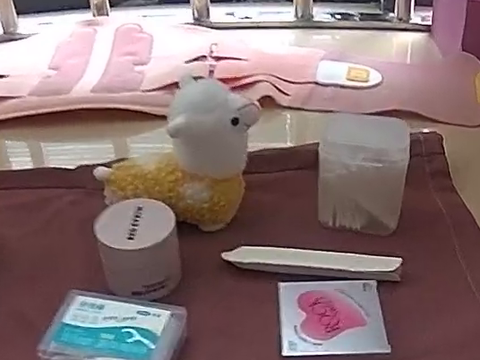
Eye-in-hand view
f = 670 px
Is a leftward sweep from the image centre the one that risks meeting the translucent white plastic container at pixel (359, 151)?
No
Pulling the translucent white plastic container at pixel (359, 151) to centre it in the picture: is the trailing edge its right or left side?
Right
